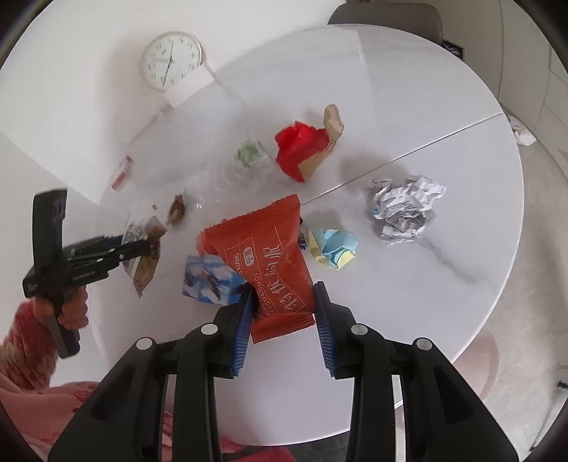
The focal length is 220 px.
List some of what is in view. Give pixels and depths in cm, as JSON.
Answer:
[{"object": "orange packet", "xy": [270, 263], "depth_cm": 11.6}]

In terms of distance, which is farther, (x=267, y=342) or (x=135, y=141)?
(x=135, y=141)

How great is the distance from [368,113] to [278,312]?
0.296 meters

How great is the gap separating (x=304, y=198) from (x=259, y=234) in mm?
143

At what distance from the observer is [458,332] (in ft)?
0.432

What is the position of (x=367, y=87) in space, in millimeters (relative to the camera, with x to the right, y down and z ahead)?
(143, -250, 292)

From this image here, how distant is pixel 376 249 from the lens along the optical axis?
195 millimetres

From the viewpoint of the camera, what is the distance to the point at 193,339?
69mm

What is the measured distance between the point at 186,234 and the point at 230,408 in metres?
0.251

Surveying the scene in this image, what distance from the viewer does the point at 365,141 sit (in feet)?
0.819

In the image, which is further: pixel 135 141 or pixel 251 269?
pixel 135 141

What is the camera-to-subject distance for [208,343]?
0.070 metres

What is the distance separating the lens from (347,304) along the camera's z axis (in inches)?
7.36

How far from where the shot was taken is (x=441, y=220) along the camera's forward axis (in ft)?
0.578

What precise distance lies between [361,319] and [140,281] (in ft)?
0.809

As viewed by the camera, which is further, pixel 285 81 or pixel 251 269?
pixel 285 81

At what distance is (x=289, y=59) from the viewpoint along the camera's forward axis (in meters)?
0.456

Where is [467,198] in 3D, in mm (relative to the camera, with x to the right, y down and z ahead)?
(195, -38, 169)
